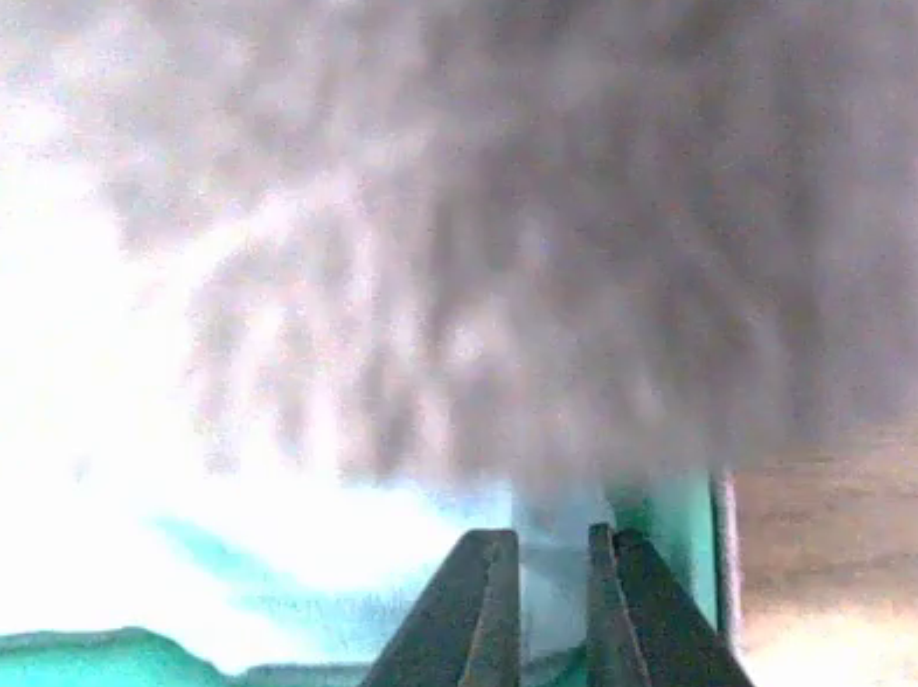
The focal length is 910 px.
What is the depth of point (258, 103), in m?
0.101
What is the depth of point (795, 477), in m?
0.103
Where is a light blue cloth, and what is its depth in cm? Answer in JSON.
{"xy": [283, 580], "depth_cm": 10.8}
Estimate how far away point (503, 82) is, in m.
0.099
